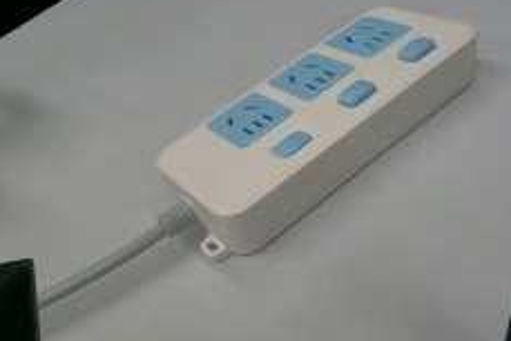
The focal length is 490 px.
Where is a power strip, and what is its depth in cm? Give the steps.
Position in the image: (322, 121)
Endpoints: (92, 281), (465, 25)
Span in pixels = sqrt((465 - 92)^2 + (281 - 25)^2) = 452 px
Physical span ≈ 22.3 cm
Distance = focal length * physical span / span in pixels = 490 * 22.3 / 452 = 24.2 cm
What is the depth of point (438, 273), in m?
0.19
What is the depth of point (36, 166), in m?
0.34
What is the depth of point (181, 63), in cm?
37.0
